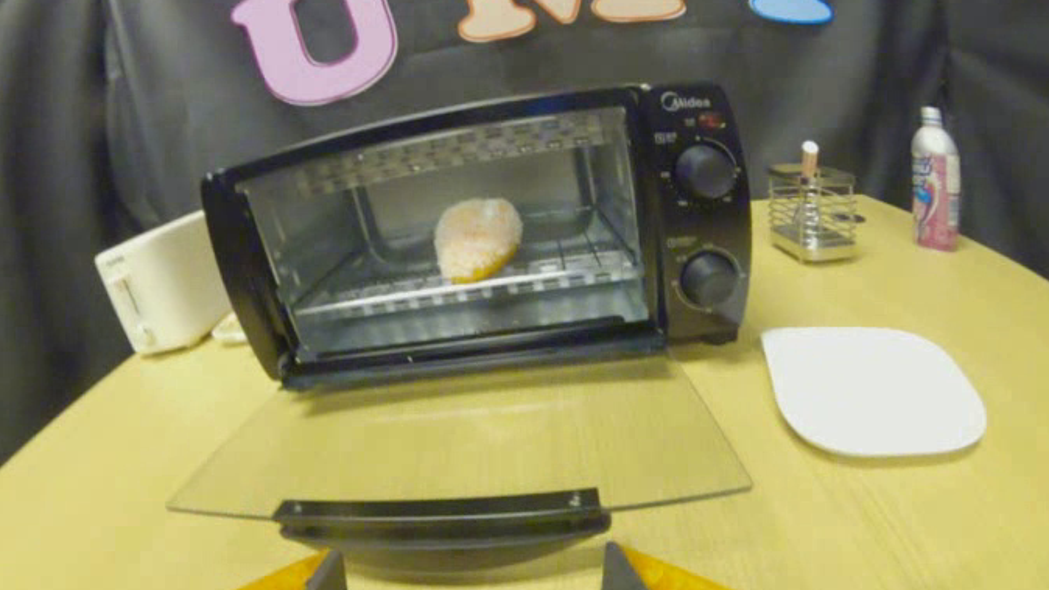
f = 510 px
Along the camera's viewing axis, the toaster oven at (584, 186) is 48.1 centimeters out.
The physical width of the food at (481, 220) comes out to 5.7 centimeters.
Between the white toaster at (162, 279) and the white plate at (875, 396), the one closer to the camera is the white plate.
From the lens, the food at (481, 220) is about 33.0 centimeters away.
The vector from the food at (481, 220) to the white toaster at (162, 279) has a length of 40.8 centimeters.
